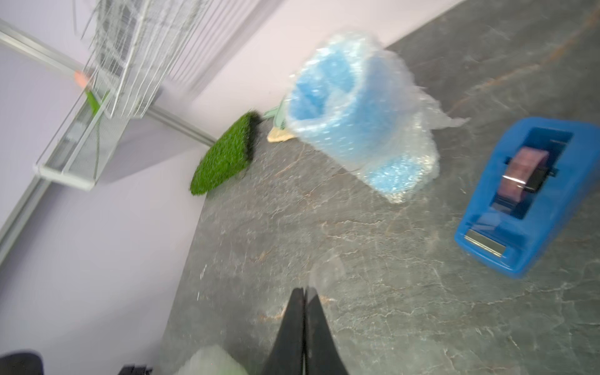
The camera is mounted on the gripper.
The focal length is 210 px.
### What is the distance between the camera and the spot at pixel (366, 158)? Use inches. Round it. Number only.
8

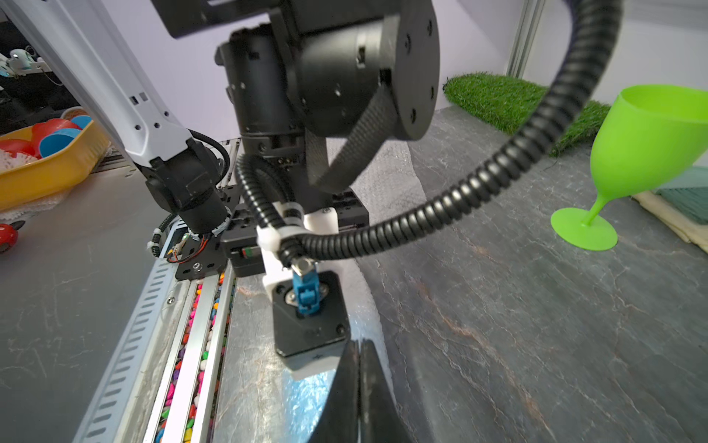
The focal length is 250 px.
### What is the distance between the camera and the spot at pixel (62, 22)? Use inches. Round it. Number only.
8

